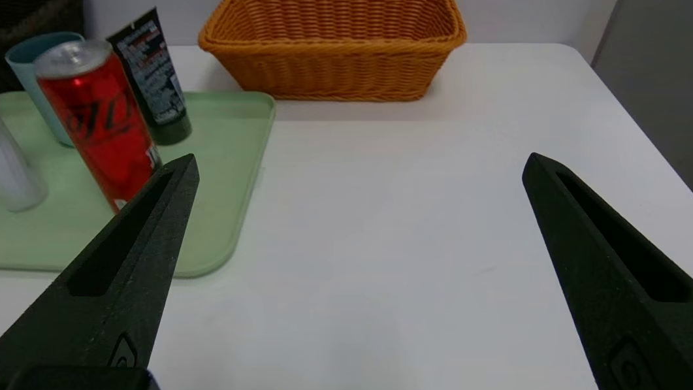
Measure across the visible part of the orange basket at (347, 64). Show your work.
Actual size ≈ 27.7 cm
Edge pixels: (198, 41), (464, 41)
Size in the image = 464 - 198 = 266 px
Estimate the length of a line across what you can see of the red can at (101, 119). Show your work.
Actual size ≈ 5.4 cm
Edge pixels: (70, 138), (134, 100)
Size in the image = √((134 - 70)² + (138 - 100)²) = 74 px
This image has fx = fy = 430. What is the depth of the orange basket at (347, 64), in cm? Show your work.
Distance = focal length × actual size / size in the image = 430 × 27.7 / 266 = 44.8 cm
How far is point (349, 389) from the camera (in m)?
0.267
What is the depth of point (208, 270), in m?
0.334
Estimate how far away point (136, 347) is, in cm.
7.8
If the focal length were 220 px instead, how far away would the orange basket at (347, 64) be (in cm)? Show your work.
Distance = focal length × actual size / size in the image = 220 × 27.7 / 266 = 22.9 cm
